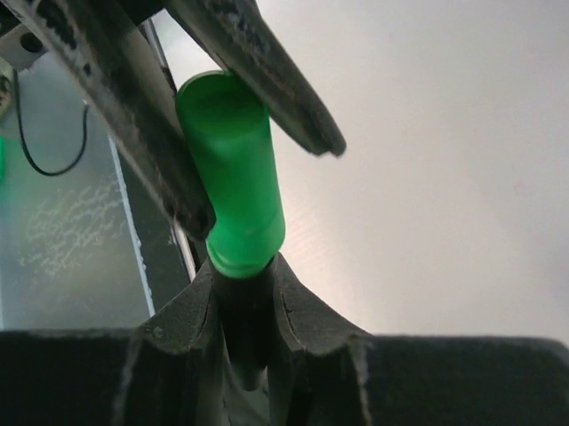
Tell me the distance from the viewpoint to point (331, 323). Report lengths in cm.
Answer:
Around 8.1 cm
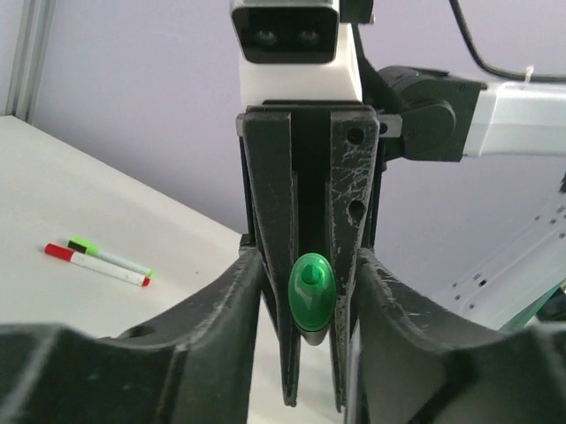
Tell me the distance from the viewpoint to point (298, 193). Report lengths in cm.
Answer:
Around 18.5 cm
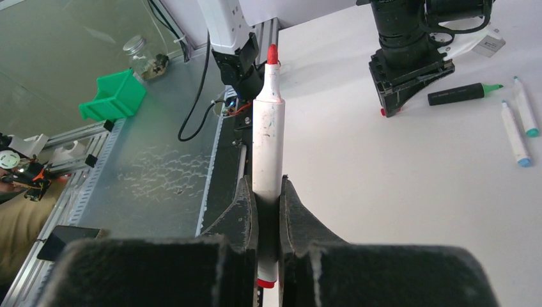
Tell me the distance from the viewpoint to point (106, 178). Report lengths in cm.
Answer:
Around 67.0 cm
